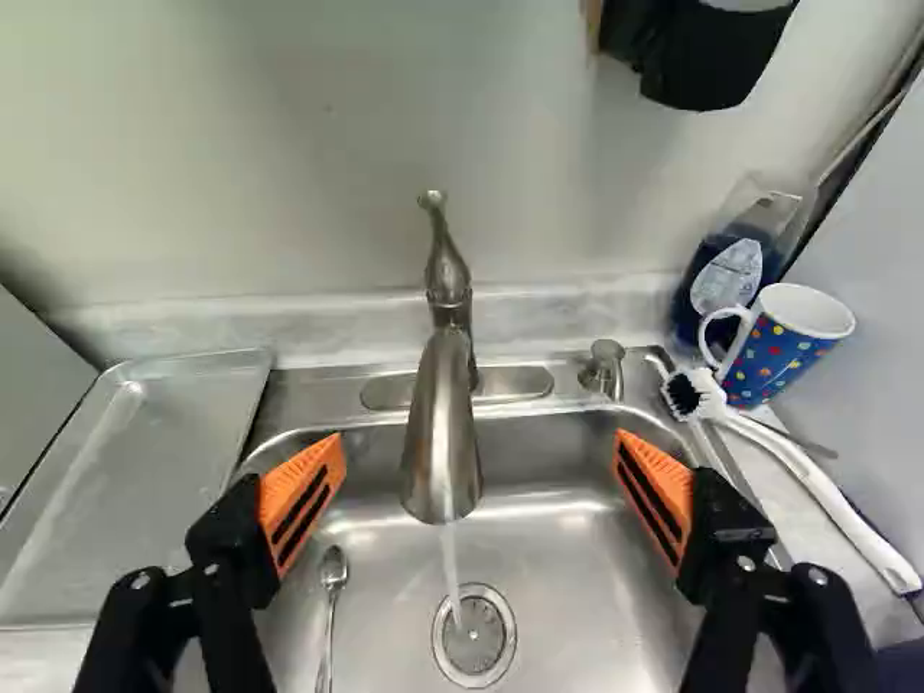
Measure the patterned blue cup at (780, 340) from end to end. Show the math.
Real size ≈ 9.8 cm
Edges: (756, 297), (800, 375)
Size in the image = √((800 − 756)² + (375 − 297)²) = 90 px
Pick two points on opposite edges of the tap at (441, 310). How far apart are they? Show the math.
Real size ≈ 22.8 cm
Edges: (441, 192), (441, 523)
Size in the image = 523 − 192 = 331 px
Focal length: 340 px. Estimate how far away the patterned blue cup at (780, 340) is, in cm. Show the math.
Depth = focal length × real size ÷ size in the image = 340 × 9.8 ÷ 90 = 37.0 cm
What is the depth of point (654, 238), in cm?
44.2
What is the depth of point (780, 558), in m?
0.322
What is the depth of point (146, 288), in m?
0.438
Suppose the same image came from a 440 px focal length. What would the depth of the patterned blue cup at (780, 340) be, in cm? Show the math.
Depth = focal length × real size ÷ size in the image = 440 × 9.8 ÷ 90 = 47.9 cm
